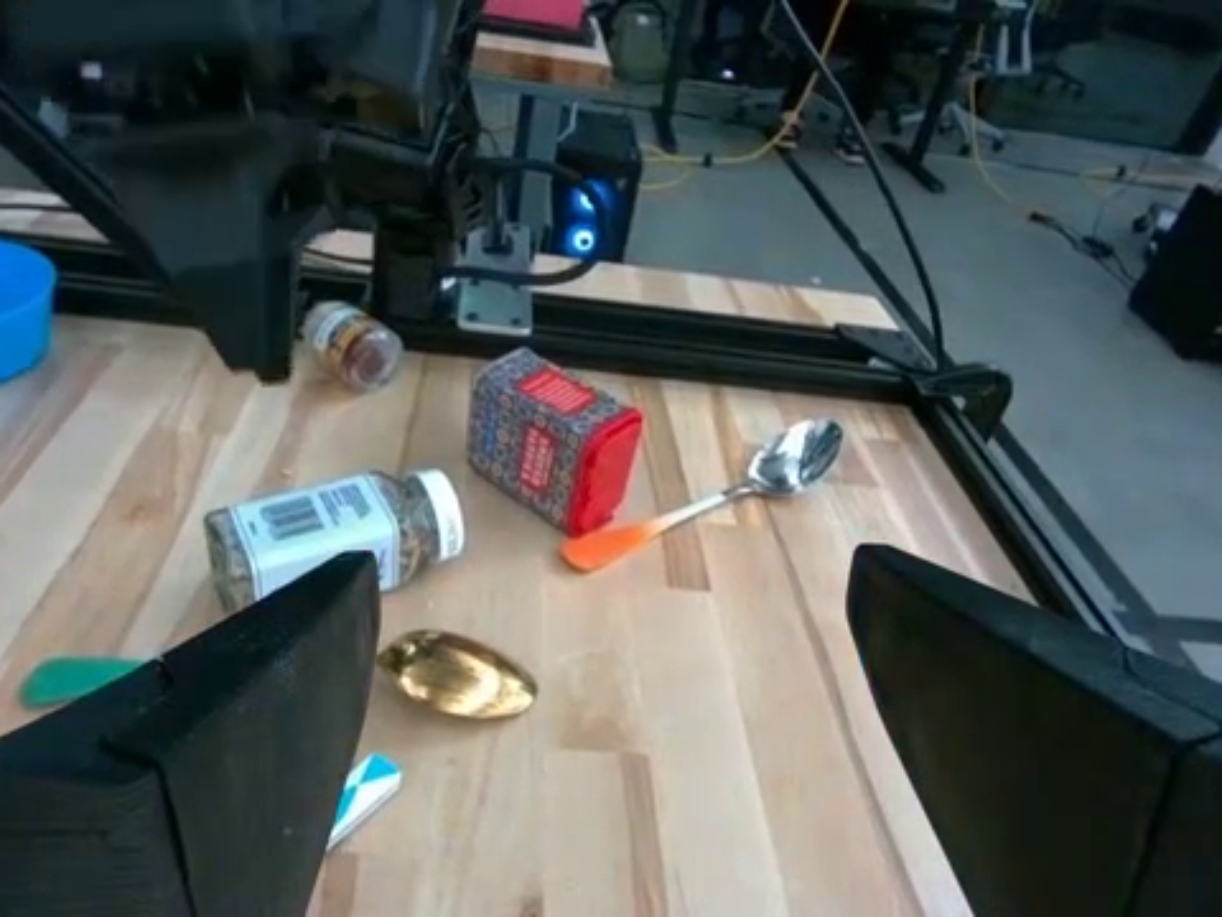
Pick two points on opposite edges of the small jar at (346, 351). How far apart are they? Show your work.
True size ≈ 4.2 cm
Endpoints: (331, 374), (369, 317)
Size in the image = √((369 - 331)² + (374 - 317)²) = 69 px
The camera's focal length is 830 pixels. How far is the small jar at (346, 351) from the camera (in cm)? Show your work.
Depth = focal length × true size / size in the image = 830 × 4.2 / 69 = 50.5 cm
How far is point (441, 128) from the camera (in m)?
0.470
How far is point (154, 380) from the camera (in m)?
0.498
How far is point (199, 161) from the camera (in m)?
0.249
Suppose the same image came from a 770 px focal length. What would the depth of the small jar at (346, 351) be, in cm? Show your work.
Depth = focal length × true size / size in the image = 770 × 4.2 / 69 = 46.9 cm
